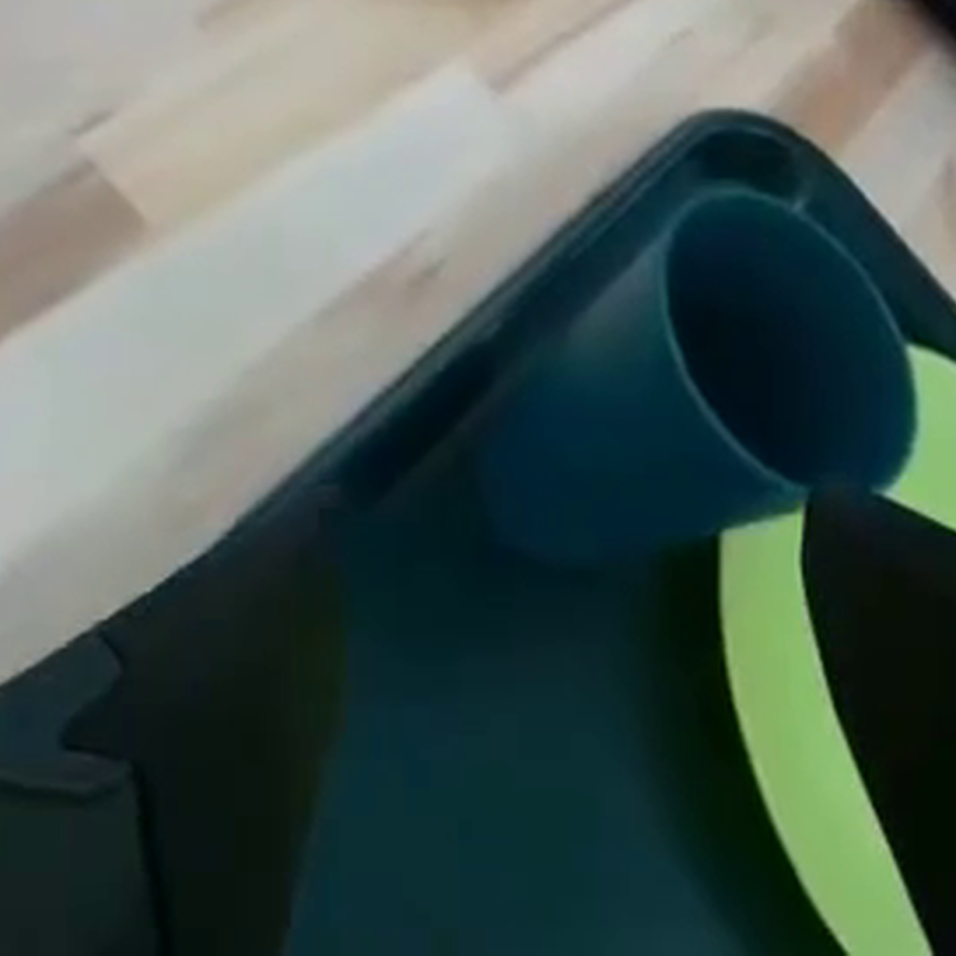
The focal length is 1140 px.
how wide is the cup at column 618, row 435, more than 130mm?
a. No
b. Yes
a. No
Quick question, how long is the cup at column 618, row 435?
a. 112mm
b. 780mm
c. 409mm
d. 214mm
a. 112mm
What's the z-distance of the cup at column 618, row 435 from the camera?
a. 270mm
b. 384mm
a. 270mm
